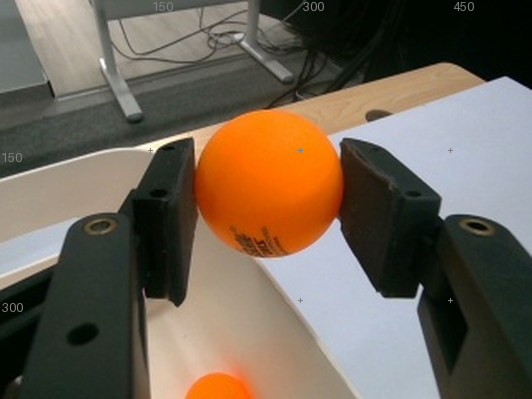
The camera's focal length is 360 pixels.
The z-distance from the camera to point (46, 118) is 1.47 m.
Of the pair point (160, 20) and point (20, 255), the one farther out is point (160, 20).
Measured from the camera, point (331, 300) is 0.30 m away.
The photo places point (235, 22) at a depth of 2.34 m.
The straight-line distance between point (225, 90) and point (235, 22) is 0.84 m.
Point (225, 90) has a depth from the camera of 1.77 m.
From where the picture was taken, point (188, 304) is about 0.26 m away.
